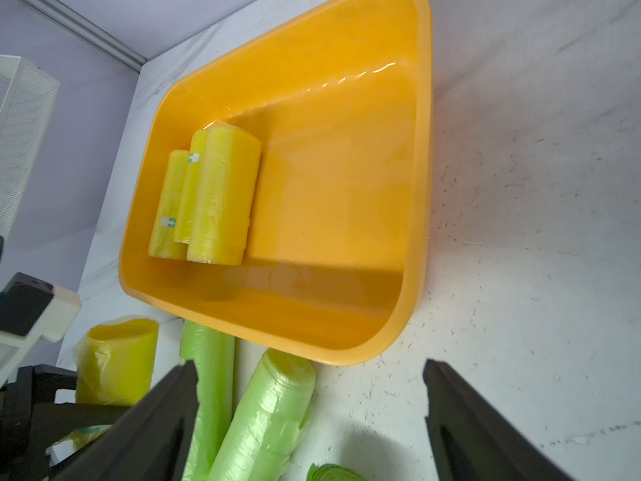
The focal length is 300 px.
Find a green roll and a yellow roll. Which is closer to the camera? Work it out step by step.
Green roll: at (269, 424), depth ≈ 21.0 cm
Yellow roll: at (233, 148), depth ≈ 31.1 cm
Depths: 21.0 < 31.1
Closer to the camera: green roll
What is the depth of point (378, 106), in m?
0.272
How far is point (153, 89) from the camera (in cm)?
60.8
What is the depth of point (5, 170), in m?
0.457
